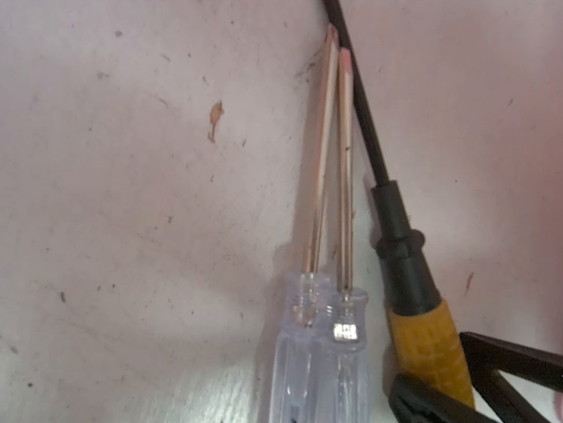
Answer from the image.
(1) depth from camera for the spot at 88,335
A rough figure will do.
Solution: Roughly 4 inches
(2) Looking at this photo, what's the depth of the spot at 73,193? A rough figure will do.
Solution: Roughly 4 inches
(3) Who's farther from the camera here, the spot at 507,184 or the spot at 21,4?
Solution: The spot at 507,184
